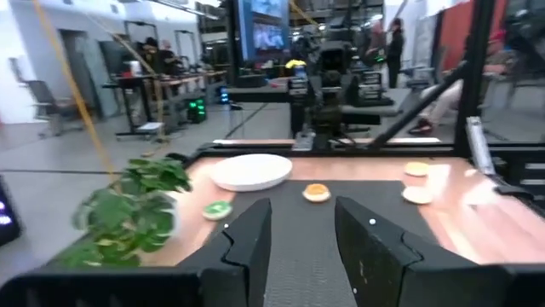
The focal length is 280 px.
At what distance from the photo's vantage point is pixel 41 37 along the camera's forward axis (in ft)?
16.020

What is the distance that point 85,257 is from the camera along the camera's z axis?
0.337 m

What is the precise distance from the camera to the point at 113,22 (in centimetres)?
504.5

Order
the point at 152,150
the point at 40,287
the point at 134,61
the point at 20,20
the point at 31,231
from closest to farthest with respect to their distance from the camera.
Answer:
the point at 40,287 < the point at 31,231 < the point at 152,150 < the point at 134,61 < the point at 20,20

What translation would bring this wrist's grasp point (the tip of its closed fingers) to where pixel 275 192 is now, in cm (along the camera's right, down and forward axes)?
(-0.8, 5.7, 48.3)

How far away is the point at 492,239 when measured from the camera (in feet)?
1.326

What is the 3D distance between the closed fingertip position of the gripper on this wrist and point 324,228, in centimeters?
36.6

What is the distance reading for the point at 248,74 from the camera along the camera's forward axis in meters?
1.289

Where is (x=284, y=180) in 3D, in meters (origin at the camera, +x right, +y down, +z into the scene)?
(0.024, 0.056, 0.647)

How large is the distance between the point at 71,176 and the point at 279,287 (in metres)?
3.605

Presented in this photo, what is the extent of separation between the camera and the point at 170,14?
525.6 centimetres

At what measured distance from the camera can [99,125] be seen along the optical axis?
525.9 cm

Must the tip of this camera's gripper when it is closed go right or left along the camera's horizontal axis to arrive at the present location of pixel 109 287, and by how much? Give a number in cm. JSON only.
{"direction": "left", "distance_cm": 3.1}

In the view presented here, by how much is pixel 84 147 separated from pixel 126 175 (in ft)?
15.182

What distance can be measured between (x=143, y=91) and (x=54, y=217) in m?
2.792

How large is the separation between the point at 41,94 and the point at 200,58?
2.941 metres

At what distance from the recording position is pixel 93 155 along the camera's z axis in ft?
12.272

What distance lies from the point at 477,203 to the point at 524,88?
17.429ft

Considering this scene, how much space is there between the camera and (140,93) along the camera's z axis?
4.537 m

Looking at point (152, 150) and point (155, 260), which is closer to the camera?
point (155, 260)

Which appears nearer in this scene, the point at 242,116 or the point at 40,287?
the point at 40,287

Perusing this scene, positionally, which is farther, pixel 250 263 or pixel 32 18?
pixel 32 18

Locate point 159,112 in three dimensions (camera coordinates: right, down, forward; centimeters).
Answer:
(-197.0, -74.5, 470.9)

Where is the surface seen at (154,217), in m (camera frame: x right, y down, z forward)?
(-0.166, 0.083, 0.380)

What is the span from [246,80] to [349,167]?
2.542ft

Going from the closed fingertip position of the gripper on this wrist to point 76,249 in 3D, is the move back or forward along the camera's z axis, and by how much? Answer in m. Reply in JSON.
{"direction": "forward", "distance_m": 0.231}

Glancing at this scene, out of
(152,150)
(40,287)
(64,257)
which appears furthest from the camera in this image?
(152,150)
